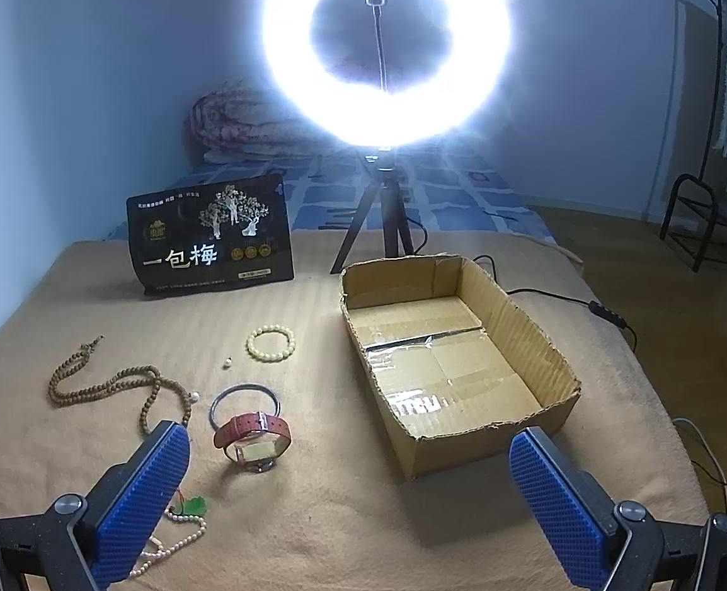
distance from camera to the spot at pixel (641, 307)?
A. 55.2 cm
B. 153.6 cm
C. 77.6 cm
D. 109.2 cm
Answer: D
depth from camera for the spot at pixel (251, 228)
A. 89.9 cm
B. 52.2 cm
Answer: B
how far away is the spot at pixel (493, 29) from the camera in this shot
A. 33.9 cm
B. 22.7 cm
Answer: A
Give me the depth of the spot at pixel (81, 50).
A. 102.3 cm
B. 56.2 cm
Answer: B
